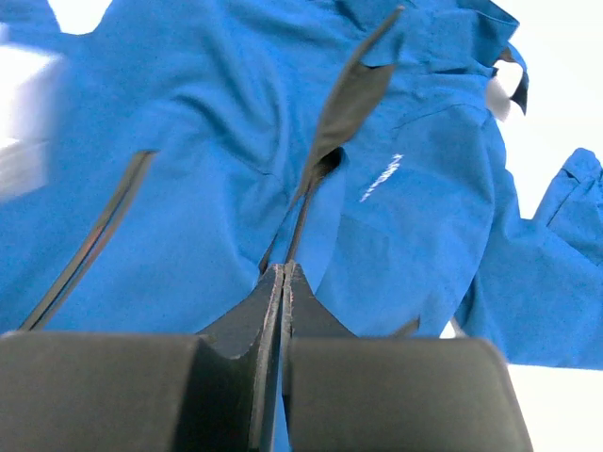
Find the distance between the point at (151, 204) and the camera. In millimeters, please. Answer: About 299 mm
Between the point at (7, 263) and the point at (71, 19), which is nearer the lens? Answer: The point at (7, 263)
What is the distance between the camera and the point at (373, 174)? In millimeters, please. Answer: About 361 mm
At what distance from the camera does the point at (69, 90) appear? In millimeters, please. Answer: About 307 mm
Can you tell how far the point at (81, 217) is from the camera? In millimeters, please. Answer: About 281 mm
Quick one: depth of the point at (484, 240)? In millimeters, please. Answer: About 313 mm
